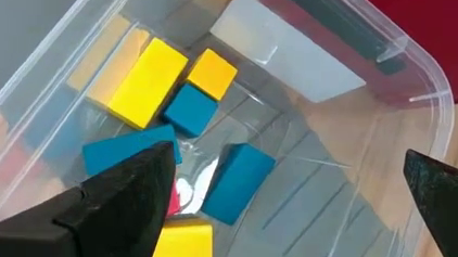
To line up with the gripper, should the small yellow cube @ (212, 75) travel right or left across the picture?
Right.

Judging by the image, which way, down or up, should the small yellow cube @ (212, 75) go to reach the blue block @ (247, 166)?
Down.

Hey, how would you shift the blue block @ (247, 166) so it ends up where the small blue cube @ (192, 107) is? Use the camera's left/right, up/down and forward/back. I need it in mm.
Left by 42mm; up by 51mm; back by 28mm.

